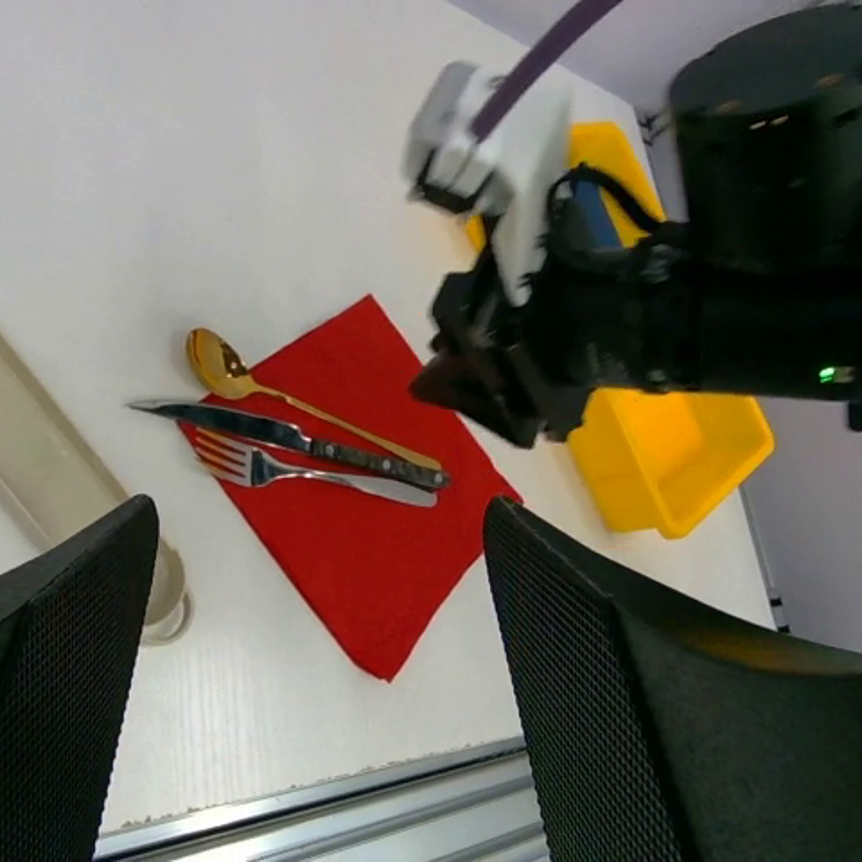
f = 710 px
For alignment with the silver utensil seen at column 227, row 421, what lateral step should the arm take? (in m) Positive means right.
-0.059
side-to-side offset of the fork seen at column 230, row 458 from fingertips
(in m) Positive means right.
-0.056
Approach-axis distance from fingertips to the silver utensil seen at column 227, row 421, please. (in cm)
19.5
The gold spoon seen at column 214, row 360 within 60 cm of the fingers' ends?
yes
